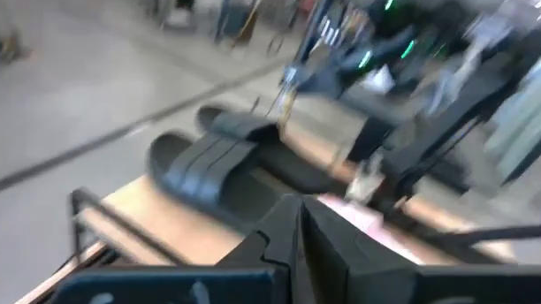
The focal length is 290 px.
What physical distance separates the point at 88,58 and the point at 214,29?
6.967 ft

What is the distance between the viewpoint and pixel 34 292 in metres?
0.354

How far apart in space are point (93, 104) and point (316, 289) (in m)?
2.509

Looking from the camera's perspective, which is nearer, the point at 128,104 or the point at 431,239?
the point at 431,239

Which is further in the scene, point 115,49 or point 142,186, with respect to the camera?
point 115,49

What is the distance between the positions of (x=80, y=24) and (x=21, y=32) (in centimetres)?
68.8

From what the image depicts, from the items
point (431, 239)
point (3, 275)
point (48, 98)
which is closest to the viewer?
point (431, 239)

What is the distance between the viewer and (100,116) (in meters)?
2.071

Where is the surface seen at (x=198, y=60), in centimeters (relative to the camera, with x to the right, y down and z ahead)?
(-88.5, -112.3, 353.6)

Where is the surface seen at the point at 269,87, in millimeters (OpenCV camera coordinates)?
(-16, -782, 3517)

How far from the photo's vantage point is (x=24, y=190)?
4.649ft

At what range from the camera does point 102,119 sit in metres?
2.051

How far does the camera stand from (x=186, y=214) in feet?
1.116

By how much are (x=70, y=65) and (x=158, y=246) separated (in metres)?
2.860

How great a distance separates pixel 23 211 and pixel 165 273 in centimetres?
175.2

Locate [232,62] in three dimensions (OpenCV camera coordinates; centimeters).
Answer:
(-50.3, -120.0, 385.4)

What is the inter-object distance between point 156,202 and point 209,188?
70mm

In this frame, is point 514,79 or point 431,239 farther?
point 431,239

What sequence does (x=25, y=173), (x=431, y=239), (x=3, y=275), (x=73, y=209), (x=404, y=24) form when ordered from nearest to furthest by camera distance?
1. (x=73, y=209)
2. (x=404, y=24)
3. (x=431, y=239)
4. (x=3, y=275)
5. (x=25, y=173)

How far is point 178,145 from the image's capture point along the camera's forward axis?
0.373 meters

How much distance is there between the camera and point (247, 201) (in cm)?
35.2

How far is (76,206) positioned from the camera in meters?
0.289

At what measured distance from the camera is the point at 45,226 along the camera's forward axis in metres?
1.309
